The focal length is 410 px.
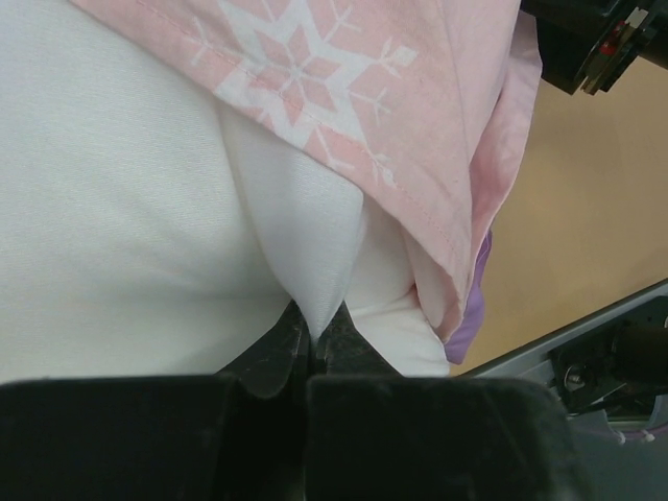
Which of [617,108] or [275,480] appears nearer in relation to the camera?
[275,480]

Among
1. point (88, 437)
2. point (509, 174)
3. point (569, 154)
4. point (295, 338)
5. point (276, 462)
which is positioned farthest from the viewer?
point (569, 154)

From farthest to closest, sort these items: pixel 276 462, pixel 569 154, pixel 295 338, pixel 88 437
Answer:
pixel 569 154 > pixel 295 338 > pixel 276 462 > pixel 88 437

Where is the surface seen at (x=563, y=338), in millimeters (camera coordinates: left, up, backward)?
(-237, -86, -425)

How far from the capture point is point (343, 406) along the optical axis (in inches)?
1.29

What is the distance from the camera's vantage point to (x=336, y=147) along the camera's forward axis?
0.106m

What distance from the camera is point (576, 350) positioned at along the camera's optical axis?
42.4cm

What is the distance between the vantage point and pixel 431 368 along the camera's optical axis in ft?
0.536

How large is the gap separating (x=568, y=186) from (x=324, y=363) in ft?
1.467

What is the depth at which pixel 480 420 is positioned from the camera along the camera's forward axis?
32 mm

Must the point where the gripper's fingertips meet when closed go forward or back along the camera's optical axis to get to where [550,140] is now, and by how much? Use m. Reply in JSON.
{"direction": "forward", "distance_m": 0.281}

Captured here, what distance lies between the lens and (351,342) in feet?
0.314

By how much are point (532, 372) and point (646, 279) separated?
0.208 m

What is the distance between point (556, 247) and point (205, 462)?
0.467 meters

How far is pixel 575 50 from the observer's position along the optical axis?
22.8 cm

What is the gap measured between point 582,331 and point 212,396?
491 millimetres

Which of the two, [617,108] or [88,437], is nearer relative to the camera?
[88,437]

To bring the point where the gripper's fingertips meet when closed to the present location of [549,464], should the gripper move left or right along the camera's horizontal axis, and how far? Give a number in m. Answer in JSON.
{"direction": "right", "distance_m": 0.022}

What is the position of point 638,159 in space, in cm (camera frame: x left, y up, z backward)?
(-36.0, 11.6, -48.3)

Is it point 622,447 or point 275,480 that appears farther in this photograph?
point 622,447

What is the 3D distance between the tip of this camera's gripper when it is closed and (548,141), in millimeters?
388

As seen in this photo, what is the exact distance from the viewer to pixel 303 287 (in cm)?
11.3

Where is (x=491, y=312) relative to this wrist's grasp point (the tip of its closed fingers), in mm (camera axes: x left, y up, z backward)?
(-155, -38, -245)

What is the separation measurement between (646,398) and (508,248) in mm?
262

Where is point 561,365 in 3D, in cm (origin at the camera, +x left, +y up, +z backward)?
(-23.0, -11.2, -41.6)

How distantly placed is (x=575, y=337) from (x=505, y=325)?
0.095 metres

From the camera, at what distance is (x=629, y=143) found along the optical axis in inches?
18.81
